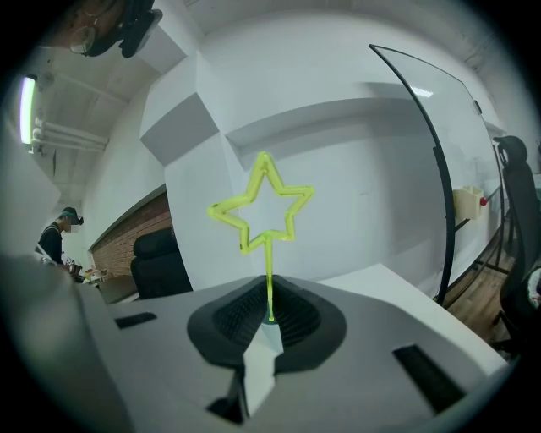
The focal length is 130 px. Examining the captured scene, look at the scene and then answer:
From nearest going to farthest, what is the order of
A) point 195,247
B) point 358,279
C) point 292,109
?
point 358,279 < point 292,109 < point 195,247

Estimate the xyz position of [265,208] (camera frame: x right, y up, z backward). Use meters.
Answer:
(-0.024, 0.034, -0.654)

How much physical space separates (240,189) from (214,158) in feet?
0.58

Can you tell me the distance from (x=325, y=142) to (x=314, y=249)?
1.829ft

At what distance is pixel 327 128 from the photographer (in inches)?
22.31

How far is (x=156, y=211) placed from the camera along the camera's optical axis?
0.83 metres

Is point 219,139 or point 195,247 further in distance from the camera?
point 195,247

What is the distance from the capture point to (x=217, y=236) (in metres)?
0.52

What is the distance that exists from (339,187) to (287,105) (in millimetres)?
451

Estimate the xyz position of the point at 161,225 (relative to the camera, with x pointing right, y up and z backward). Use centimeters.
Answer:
(-86.3, -8.2, -83.3)

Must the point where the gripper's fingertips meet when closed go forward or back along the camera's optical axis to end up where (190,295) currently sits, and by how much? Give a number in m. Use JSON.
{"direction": "back", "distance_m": 0.041}

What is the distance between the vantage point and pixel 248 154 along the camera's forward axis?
25.82 inches

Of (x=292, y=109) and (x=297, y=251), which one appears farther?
(x=297, y=251)

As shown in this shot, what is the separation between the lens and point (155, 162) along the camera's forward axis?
0.65 metres

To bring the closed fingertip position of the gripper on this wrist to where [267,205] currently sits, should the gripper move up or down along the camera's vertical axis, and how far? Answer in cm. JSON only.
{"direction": "up", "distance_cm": 10.0}

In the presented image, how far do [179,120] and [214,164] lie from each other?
269mm

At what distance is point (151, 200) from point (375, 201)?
1.56 m

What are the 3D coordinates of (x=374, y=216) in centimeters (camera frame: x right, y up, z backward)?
(53.8, -0.5, -55.1)

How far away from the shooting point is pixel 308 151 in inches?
23.49

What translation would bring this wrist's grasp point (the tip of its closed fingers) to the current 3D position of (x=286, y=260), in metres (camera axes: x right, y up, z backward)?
(0.090, -0.186, -0.547)

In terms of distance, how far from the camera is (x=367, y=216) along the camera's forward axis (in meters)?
0.56

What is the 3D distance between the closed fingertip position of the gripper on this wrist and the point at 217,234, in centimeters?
46.5

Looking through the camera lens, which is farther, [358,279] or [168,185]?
[168,185]

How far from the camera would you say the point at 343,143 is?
1.831 feet

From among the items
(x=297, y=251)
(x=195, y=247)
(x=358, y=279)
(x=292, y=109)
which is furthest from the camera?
(x=297, y=251)

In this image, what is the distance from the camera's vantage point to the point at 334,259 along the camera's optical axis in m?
0.60

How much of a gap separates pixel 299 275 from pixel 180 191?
754 millimetres
